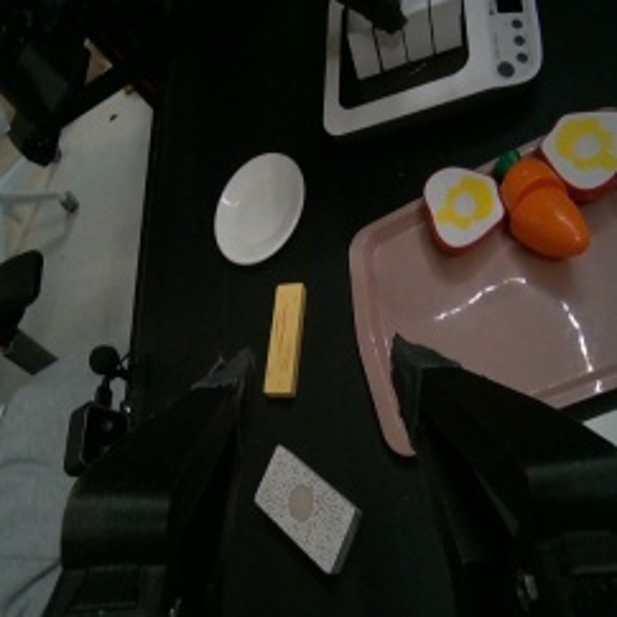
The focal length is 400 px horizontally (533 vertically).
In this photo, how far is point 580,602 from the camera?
0.210ft

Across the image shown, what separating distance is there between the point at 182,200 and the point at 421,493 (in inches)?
14.29

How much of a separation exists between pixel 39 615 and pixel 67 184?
1898mm

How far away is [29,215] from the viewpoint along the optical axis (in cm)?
203.6

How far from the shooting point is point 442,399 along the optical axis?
10.5 centimetres

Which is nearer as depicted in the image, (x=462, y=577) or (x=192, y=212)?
(x=462, y=577)

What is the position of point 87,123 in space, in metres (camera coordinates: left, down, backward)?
(1.192, -0.749, -2.140)

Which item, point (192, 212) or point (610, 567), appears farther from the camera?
point (192, 212)

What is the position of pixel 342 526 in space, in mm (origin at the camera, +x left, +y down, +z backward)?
(-23, 108, -263)

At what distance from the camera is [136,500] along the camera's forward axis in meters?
0.071

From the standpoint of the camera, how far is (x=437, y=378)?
109 millimetres

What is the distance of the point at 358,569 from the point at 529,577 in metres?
0.215

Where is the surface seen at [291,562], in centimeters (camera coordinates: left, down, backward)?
(1.2, 13.7, -28.6)

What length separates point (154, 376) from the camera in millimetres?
401

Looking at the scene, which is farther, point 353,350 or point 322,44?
point 322,44

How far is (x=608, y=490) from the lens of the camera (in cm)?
7.1

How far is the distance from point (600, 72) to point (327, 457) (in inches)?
12.12

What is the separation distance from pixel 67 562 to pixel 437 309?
275mm

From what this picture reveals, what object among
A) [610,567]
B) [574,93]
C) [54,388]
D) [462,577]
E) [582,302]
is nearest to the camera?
[610,567]

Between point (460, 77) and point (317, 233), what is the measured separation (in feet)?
0.499

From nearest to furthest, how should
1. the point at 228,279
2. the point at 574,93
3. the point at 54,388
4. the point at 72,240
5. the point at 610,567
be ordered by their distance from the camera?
the point at 610,567 < the point at 574,93 < the point at 228,279 < the point at 54,388 < the point at 72,240

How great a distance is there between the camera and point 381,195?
0.360 metres

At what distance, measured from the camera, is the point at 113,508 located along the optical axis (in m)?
0.070
